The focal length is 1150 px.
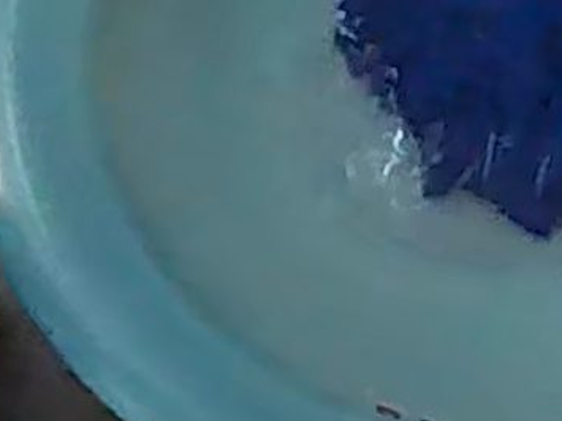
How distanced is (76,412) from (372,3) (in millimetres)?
264

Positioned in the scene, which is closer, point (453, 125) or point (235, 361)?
point (235, 361)

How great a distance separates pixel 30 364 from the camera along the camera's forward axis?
521 mm

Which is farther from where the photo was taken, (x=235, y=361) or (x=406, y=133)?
(x=406, y=133)

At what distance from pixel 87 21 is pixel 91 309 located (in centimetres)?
13.0

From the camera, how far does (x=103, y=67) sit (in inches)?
20.90

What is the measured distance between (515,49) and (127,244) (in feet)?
0.77

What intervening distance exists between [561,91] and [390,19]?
0.331 feet

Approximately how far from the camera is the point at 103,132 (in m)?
0.53

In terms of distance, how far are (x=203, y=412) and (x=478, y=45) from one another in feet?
0.81

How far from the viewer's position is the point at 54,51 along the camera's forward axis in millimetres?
525

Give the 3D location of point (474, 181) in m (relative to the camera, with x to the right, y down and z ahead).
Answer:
(0.103, -0.016, 0.608)

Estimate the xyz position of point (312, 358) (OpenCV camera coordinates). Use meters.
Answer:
(0.015, 0.069, 0.539)

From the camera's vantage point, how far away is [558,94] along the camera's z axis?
0.61 metres

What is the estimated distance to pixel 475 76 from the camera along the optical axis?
24.27 inches

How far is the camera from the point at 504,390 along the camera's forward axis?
0.52m

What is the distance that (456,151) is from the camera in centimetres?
61.2

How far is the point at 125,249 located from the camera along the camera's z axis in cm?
53.7

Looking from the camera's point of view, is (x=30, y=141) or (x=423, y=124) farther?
(x=423, y=124)

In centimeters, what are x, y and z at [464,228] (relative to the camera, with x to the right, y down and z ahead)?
(9.7, 1.0, 60.1)
